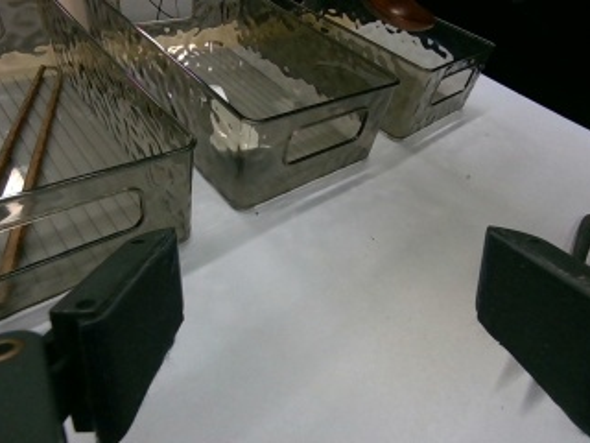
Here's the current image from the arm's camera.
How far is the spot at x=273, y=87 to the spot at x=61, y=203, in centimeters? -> About 29.4 cm.
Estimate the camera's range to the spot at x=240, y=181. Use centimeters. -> About 27.5 cm.
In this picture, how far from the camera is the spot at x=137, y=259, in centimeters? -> About 8.0 cm.
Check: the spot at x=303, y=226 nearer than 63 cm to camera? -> Yes.
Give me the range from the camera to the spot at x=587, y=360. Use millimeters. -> About 67 mm.
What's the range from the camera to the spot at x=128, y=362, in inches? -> About 2.7 in.
